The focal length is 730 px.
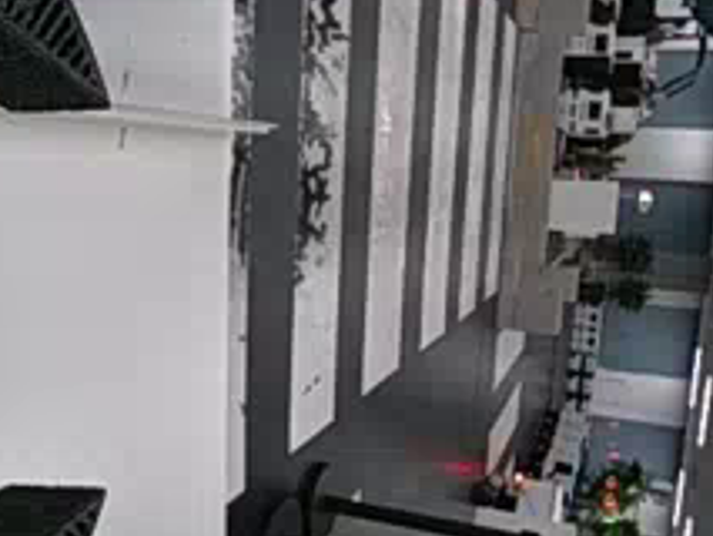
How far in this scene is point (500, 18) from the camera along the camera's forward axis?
213.27 inches

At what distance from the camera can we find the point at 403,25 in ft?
10.911

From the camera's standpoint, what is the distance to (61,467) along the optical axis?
462mm

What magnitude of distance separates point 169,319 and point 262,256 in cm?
172.7

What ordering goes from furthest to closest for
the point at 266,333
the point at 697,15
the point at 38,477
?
the point at 697,15, the point at 266,333, the point at 38,477

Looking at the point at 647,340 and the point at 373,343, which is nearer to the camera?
the point at 373,343

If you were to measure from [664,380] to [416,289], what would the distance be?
11382 mm

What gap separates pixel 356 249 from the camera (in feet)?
10.000

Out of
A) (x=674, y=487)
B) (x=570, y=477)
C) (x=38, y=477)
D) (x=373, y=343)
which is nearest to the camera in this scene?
(x=38, y=477)

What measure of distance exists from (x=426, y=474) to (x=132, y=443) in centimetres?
435.6

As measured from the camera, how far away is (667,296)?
13696mm

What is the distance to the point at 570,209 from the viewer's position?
847.8cm

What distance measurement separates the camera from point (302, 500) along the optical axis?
2.756m

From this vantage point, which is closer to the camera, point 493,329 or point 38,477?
point 38,477

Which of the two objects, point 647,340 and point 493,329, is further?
point 647,340

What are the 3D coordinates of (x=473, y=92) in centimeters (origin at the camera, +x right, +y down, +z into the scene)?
(76.9, -115.0, 479.9)

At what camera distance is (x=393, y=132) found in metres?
3.333

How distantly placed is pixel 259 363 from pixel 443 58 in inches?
93.17

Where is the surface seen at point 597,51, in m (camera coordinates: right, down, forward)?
(2.817, -2.523, 8.536)

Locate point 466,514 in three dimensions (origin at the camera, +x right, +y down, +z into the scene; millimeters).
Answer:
(933, 2082, 6037)

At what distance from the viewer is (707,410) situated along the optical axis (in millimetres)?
11450

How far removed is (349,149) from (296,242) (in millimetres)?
549

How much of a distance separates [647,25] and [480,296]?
5.447 meters
